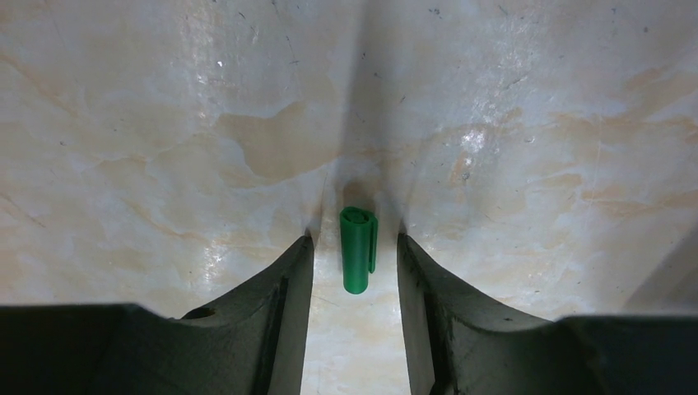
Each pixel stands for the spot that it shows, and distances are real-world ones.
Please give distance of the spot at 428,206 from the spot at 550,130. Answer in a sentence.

The estimated distance from the spot at 550,130 to the spot at 428,206 is 2.0in.

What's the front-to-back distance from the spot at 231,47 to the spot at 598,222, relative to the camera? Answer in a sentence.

Seen from the camera, the spot at 598,222 lies further off than the spot at 231,47 by about 1.4in.

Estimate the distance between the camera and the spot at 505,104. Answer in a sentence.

The spot at 505,104 lies at roughly 4.5in from the camera.

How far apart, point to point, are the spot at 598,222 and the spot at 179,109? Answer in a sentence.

In the real scene, the spot at 598,222 and the spot at 179,109 are separated by 6.4in, point to point.

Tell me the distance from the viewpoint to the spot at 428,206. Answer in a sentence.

Looking through the camera, the spot at 428,206 is about 5.5in away.

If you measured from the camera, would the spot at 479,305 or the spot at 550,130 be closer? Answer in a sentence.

Of the spot at 550,130 and the spot at 479,305, the one nearer the lens is the spot at 479,305.

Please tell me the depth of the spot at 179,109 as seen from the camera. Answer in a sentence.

From the viewpoint of this photo, the spot at 179,109 is 4.7in away.

